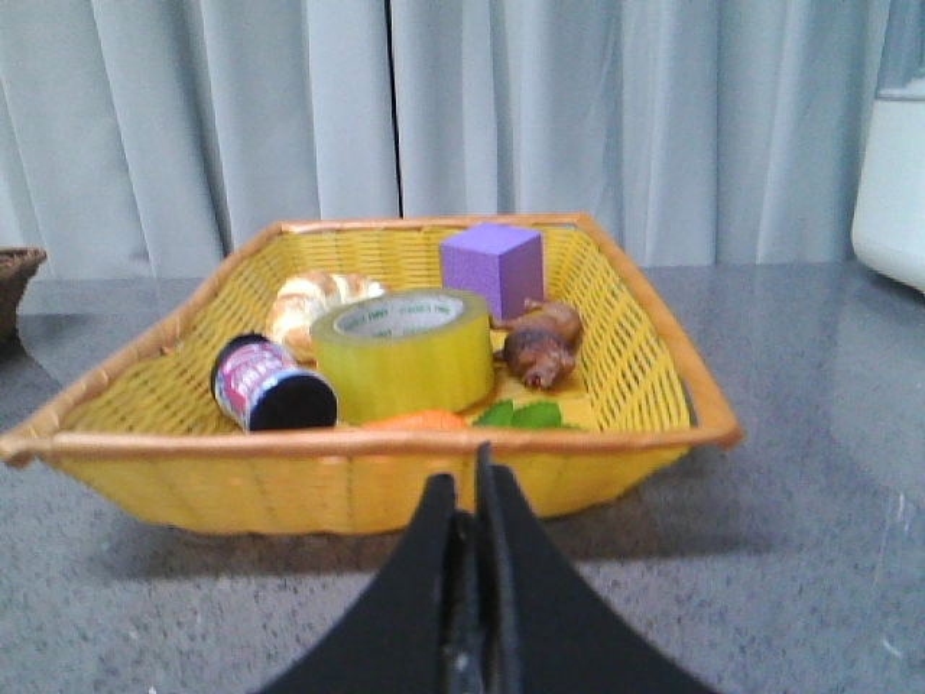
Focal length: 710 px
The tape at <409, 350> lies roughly 277 millimetres from the fingertips.
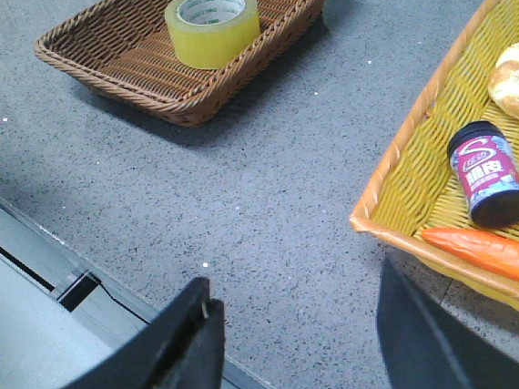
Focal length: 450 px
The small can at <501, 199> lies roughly 267 millimetres from the fingertips.
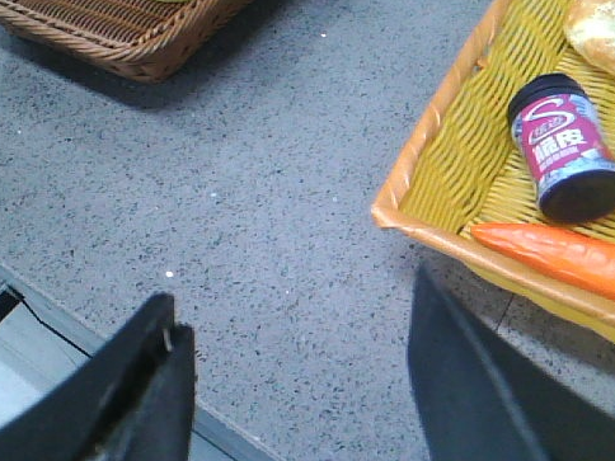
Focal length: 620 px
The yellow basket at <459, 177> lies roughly 265 millimetres from the fingertips.
